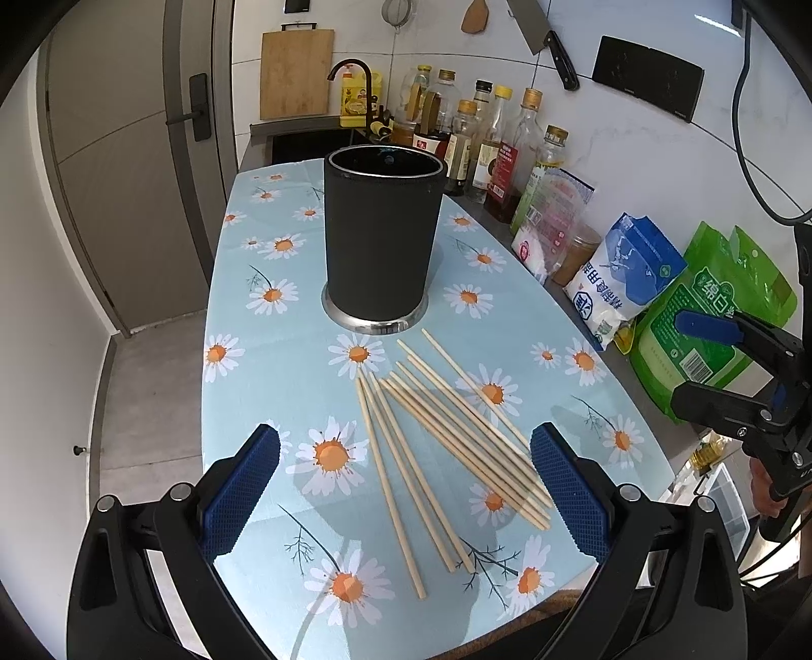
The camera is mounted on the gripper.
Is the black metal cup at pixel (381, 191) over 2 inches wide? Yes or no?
Yes
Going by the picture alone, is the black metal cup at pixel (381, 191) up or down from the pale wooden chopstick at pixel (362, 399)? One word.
Up
